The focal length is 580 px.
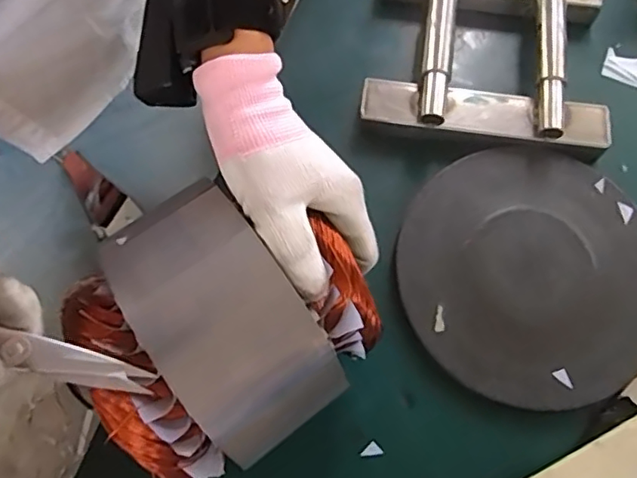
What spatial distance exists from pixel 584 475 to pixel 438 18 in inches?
13.70

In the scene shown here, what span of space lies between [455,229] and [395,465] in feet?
0.566

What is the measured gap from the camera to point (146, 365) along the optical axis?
0.956 feet

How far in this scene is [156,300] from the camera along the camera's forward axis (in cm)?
28.5

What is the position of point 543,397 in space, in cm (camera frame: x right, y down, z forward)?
(15.3, 10.8, 39.6)

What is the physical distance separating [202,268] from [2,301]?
8.7 cm

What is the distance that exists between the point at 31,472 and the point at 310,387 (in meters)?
0.971

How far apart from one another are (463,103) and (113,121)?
27.4 cm

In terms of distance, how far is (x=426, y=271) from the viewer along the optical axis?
42.6 centimetres

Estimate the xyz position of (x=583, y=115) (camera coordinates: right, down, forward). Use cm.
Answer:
(21.1, -9.8, 44.8)

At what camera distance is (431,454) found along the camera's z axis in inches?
15.38

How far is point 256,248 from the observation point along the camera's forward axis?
291mm

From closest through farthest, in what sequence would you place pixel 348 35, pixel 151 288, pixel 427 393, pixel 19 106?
pixel 151 288 < pixel 19 106 < pixel 427 393 < pixel 348 35

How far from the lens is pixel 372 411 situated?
1.333 feet

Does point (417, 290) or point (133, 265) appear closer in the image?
point (133, 265)

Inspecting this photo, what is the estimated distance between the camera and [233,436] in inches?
11.53

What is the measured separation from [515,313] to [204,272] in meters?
0.236

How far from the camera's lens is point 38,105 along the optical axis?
359 mm

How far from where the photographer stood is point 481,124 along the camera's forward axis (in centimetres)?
45.8

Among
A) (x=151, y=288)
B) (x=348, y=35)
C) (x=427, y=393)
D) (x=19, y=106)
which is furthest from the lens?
(x=348, y=35)

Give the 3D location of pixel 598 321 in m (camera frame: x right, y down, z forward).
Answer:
(0.199, 0.058, 0.406)

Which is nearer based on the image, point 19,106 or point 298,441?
point 19,106

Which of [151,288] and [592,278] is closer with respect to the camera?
[151,288]
